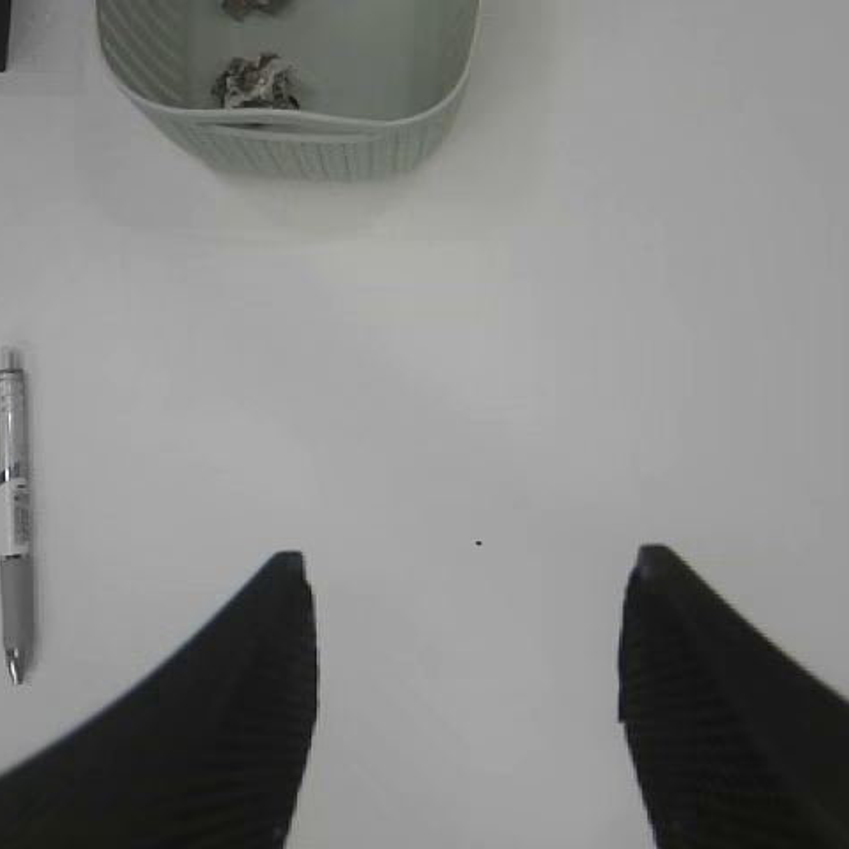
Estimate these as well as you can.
fingertips → the pen at (7, 390)	35.0 cm
